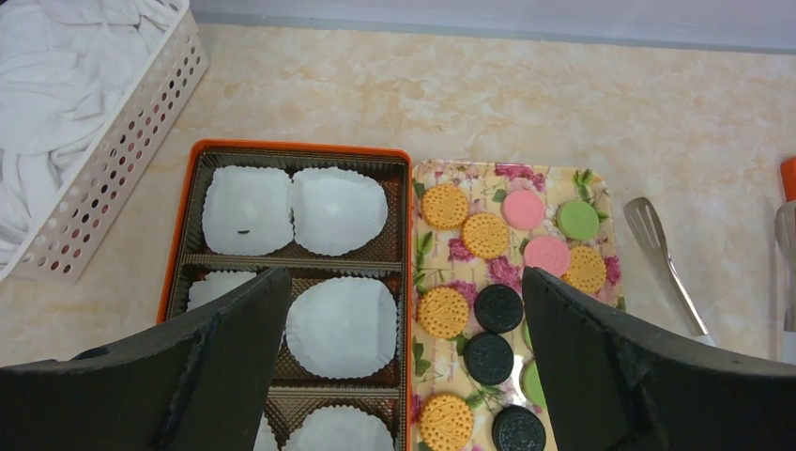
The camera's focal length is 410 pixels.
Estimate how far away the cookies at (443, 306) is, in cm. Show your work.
Actual size ≈ 4.8 cm
Opposite edges: (443, 286), (443, 338)
Apparent size = 338 − 286 = 52 px
Distance from the camera = focal length × actual size ÷ apparent size = 410 × 4.8 ÷ 52 = 37.8 cm
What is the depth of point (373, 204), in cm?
41.0
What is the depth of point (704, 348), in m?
0.08
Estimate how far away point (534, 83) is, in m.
0.49
